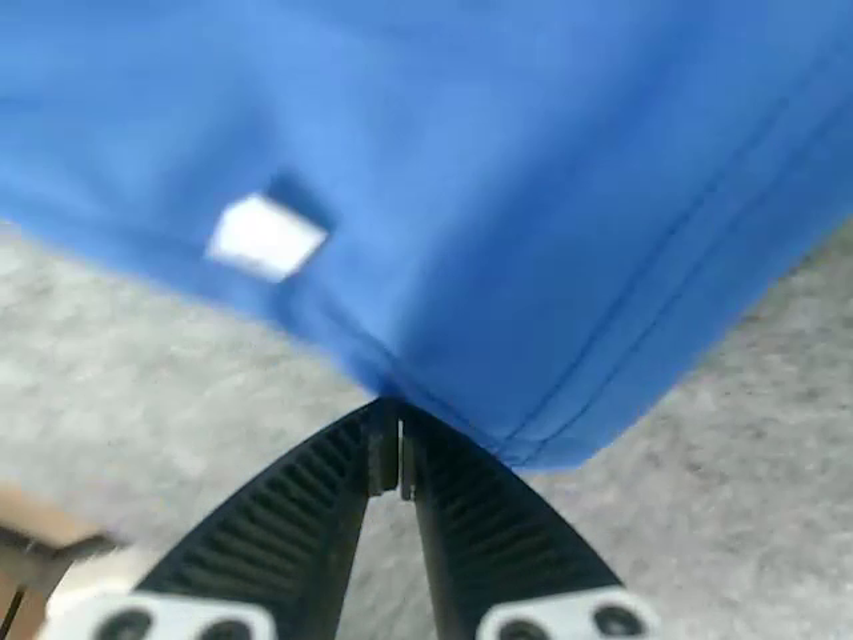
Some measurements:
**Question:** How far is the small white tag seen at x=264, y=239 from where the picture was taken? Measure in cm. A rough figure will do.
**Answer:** Looks like 12 cm.

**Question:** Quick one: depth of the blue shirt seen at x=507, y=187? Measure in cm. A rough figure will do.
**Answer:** The camera is 10 cm from the blue shirt seen at x=507, y=187.

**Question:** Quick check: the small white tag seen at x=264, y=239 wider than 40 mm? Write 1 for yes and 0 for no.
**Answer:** 0

